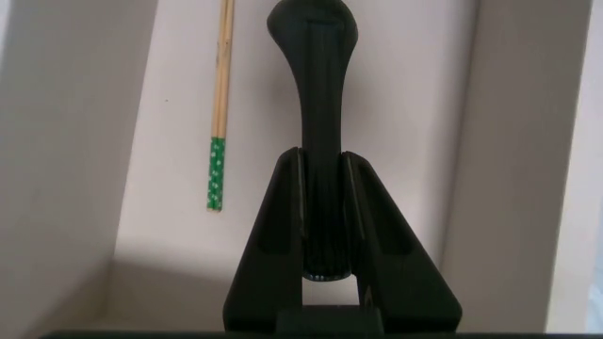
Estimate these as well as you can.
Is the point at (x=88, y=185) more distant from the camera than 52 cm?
Nope.
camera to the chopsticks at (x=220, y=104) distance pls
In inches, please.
Approx. 13 in.
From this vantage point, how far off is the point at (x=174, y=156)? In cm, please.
Approx. 33 cm.
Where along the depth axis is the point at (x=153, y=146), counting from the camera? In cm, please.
Approx. 33 cm.
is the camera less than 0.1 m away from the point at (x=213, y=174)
Nope.
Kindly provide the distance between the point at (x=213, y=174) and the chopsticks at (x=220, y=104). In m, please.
Approx. 0.08 m.
